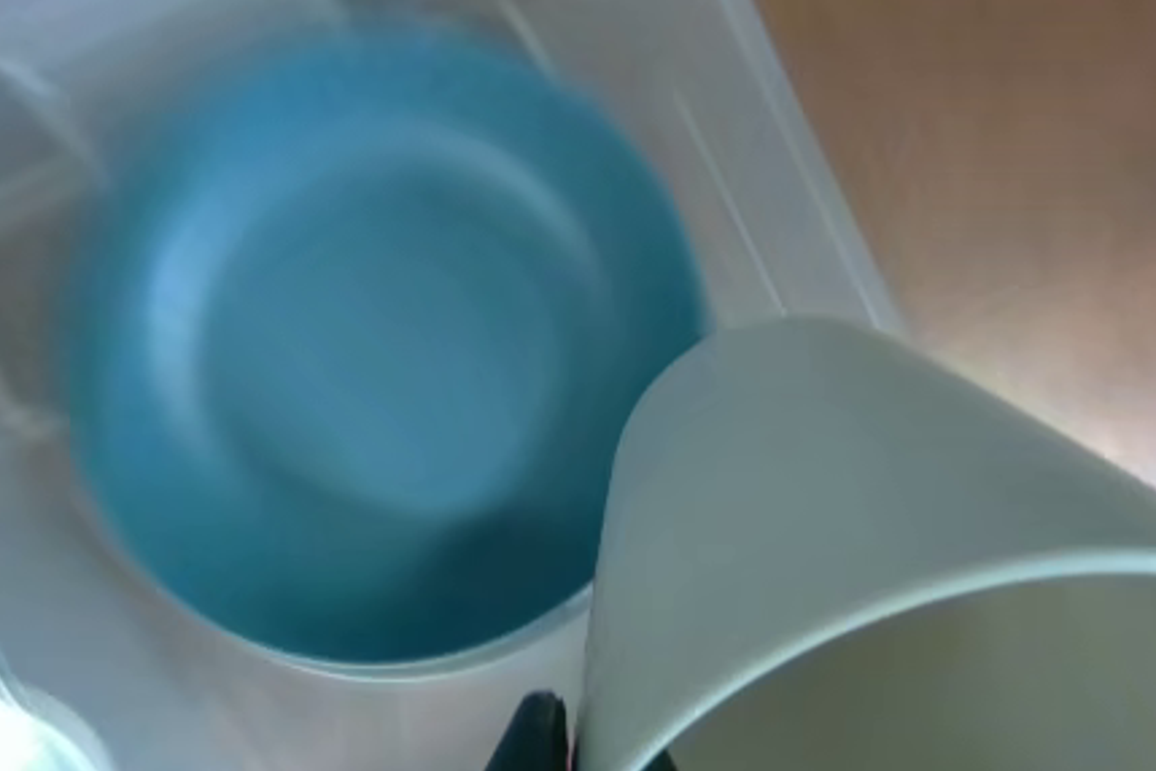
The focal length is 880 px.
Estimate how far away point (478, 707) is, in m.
0.357
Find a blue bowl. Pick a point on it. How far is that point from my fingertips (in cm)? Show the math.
Where the fingertips would meet: pixel (582, 738), depth ≈ 9.5 cm
Blue bowl: pixel (386, 295), depth ≈ 32.1 cm
Forward = object depth − fingertip depth = 32.1 − 9.5 = 22.6 cm
Right of the fingertips ≈ -7.4 cm
Down from the fingertips ≈ -8.3 cm
Straight-line distance = √(forward² + right² + down²) = √(22.6² + (-7.4)² + (-8.3)²) = 25.2 cm
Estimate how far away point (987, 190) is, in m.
0.402
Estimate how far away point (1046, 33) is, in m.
0.407
